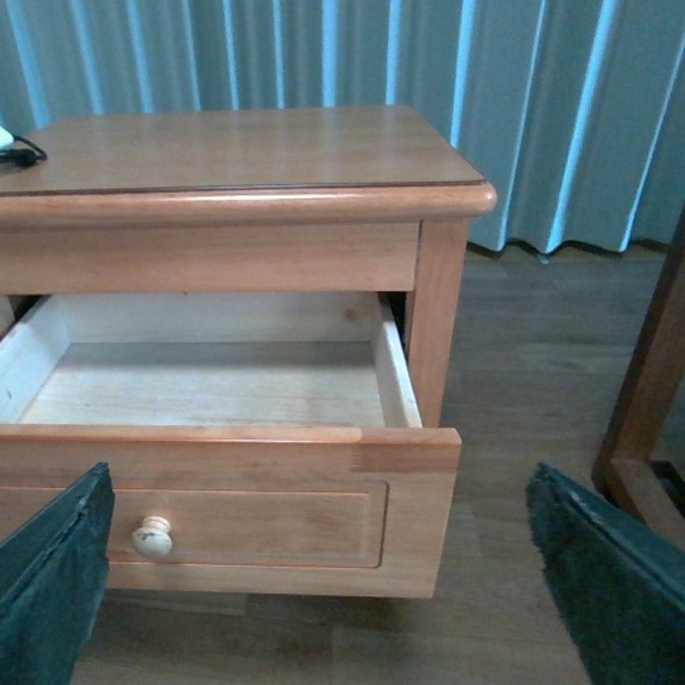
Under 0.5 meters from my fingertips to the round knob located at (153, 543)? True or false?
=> true
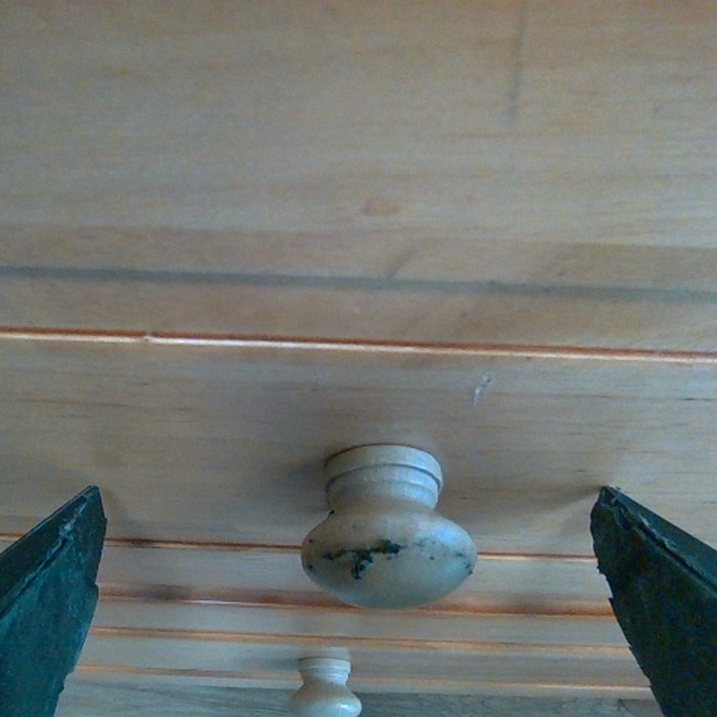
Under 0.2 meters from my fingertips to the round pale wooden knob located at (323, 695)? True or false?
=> true
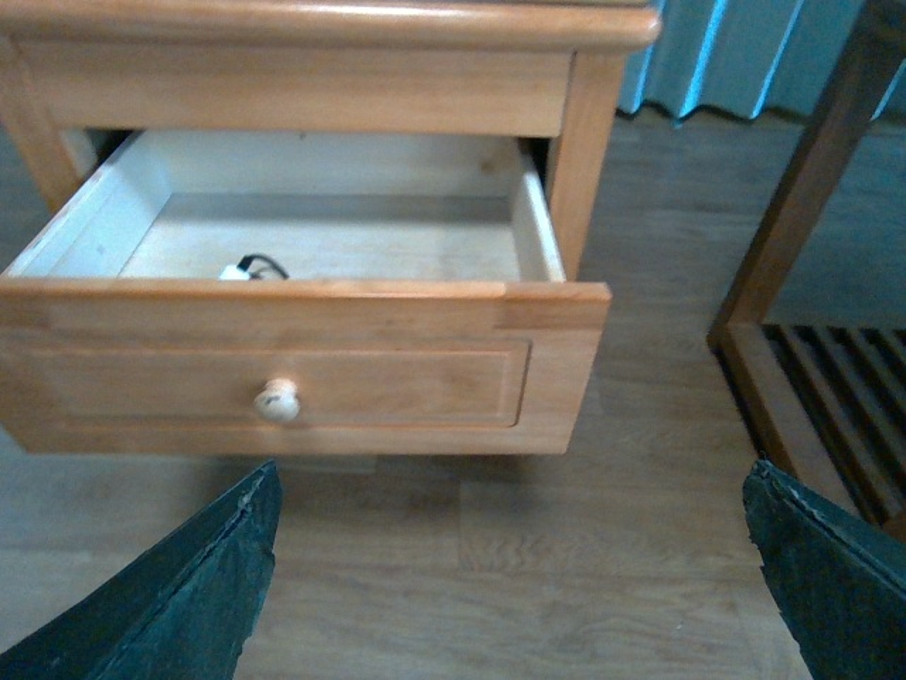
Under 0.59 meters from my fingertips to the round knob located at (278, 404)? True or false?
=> true
